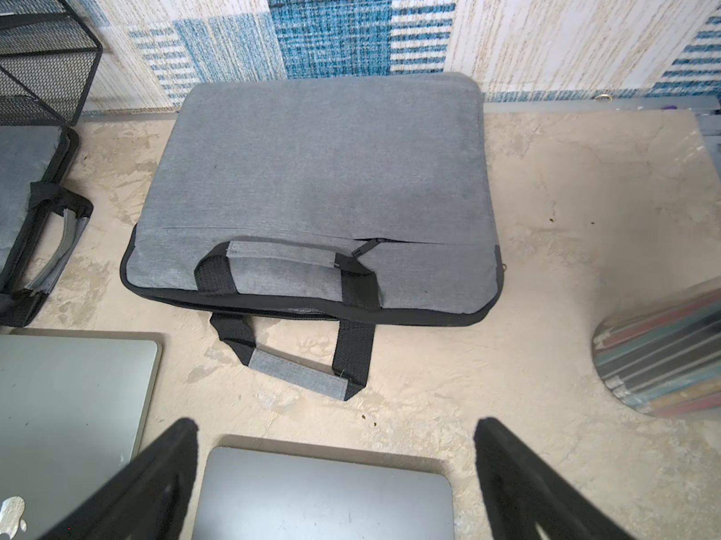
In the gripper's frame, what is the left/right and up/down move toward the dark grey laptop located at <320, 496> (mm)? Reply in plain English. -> The sideways and vertical offset from the gripper's axis to the dark grey laptop located at <320, 496> is 15 mm to the left and 192 mm down.
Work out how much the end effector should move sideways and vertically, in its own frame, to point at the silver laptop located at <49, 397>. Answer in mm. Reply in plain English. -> In the gripper's own frame, pointing the fingers straight at the silver laptop located at <49, 397> calls for a shift of 307 mm to the left and 171 mm down.
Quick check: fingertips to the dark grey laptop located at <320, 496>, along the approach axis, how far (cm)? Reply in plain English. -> Ignoring sideways offset, the dark grey laptop located at <320, 496> is ahead of the fingertips along the approach axis by 8.9 cm.
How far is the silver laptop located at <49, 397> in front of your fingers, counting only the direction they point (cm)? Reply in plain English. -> Counting only the direction the gripper points, the silver laptop located at <49, 397> is ahead of the jaw tips by 16.6 cm.
